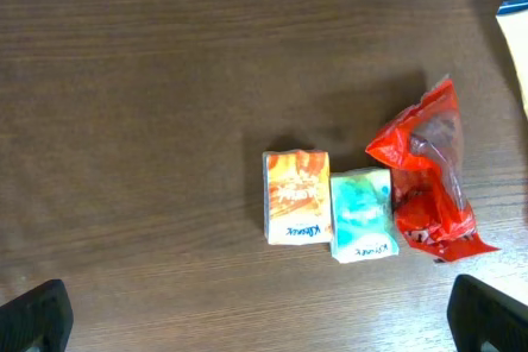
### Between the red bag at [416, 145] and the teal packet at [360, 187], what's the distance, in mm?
about 54 mm

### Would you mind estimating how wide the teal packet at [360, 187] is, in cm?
about 4.8 cm

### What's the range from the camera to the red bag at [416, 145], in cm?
about 30.2 cm

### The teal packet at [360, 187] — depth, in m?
about 0.317 m

